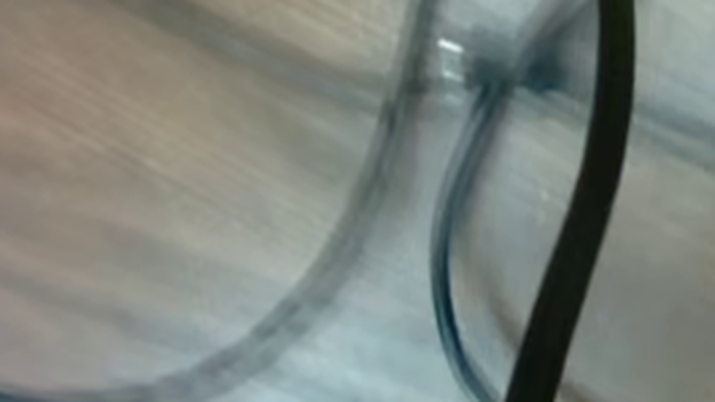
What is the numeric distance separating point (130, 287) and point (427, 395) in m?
0.09

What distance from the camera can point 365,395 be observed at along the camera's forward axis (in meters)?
0.26

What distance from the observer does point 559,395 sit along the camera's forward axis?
0.792 feet

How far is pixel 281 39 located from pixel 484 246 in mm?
79

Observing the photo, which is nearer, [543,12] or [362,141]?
[543,12]

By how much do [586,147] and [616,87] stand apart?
0.058 feet

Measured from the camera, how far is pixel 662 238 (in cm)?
22.5

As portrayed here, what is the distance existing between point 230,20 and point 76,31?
0.150 feet

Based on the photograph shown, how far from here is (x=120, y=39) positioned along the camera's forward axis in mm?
260

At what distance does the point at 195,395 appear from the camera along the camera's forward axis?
0.900 ft

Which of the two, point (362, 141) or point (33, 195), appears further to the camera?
point (33, 195)

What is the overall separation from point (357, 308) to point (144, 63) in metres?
0.09

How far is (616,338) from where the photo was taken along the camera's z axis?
23.4 centimetres

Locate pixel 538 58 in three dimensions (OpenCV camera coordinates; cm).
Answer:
(4.8, -3.8, 22.6)

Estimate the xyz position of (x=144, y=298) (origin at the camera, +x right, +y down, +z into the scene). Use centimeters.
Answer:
(-6.0, 2.8, 27.3)

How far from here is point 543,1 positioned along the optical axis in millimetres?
223

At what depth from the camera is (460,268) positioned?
0.24 meters

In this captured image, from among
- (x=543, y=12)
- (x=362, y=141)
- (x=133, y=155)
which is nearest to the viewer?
(x=543, y=12)

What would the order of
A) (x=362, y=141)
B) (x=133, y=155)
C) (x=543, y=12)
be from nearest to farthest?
(x=543, y=12), (x=362, y=141), (x=133, y=155)

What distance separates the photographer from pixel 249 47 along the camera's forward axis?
249 millimetres

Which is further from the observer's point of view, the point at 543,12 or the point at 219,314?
the point at 219,314

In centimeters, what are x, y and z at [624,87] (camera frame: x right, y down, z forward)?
(7.0, -3.0, 22.1)

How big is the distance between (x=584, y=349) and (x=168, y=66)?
0.14 metres
